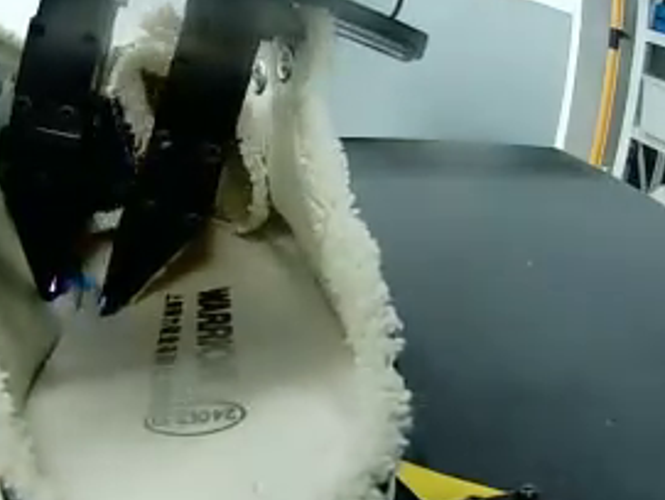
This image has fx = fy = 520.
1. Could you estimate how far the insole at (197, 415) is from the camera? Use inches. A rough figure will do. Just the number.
3
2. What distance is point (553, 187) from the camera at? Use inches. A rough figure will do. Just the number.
14
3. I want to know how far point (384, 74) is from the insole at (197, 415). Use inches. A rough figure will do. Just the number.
14
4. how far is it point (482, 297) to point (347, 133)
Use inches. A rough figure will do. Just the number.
9
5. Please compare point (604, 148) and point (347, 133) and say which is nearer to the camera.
point (347, 133)
